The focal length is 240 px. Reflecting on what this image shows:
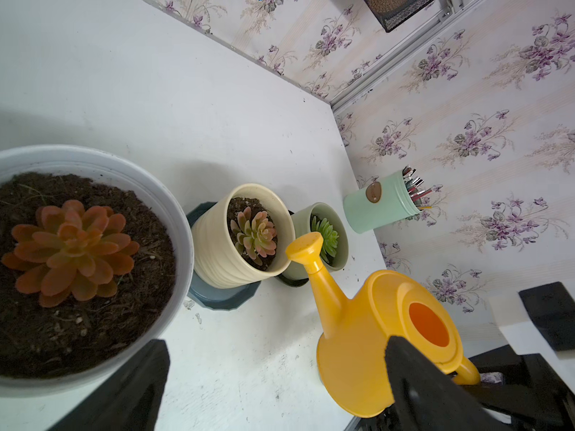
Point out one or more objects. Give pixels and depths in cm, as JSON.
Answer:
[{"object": "white pot", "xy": [170, 209], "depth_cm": 18.6}, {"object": "ribbed cream pot", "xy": [214, 254], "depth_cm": 25.1}, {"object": "orange succulent", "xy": [69, 250], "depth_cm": 13.6}, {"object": "watering can", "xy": [360, 336], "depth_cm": 22.4}, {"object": "wallpaper", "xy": [535, 112], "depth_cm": 58.7}, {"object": "pink-green succulent", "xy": [255, 239], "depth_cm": 27.6}]

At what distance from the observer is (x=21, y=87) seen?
233 mm

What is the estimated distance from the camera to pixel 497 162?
2.074 feet

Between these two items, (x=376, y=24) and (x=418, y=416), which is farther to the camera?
(x=376, y=24)

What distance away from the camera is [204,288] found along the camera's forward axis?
292 mm

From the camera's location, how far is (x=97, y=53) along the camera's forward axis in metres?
0.300

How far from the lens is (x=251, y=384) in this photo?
1.016 feet

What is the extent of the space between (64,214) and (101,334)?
0.239 feet

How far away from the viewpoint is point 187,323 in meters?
0.277

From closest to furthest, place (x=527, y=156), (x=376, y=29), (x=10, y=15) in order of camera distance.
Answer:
1. (x=10, y=15)
2. (x=527, y=156)
3. (x=376, y=29)

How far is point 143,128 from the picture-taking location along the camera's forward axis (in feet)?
1.027

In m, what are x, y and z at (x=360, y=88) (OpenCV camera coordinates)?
(0.245, -0.401, 0.824)

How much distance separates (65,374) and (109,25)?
405 millimetres

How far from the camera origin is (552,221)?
57.7cm

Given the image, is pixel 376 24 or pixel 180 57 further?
pixel 376 24

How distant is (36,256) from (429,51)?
0.931 meters

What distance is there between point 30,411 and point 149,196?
0.178 meters

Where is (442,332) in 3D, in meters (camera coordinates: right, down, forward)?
(0.144, 0.103, 0.233)
